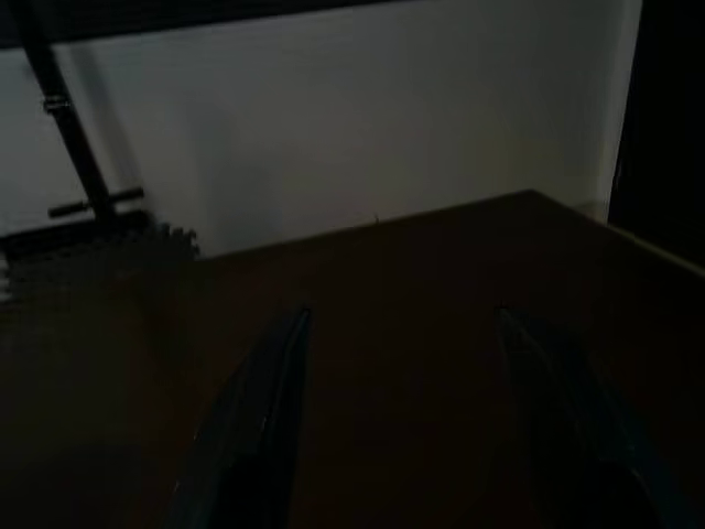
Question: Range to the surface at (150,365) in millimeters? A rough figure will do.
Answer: 397 millimeters.

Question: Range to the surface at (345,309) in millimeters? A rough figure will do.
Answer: 438 millimeters.

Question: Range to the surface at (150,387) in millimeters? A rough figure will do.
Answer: 369 millimeters.

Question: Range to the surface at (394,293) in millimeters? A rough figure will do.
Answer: 452 millimeters.

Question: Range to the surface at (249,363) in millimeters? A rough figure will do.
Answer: 84 millimeters.

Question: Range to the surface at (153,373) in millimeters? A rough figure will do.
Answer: 386 millimeters.

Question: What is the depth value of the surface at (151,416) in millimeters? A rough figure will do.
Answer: Around 339 millimeters.

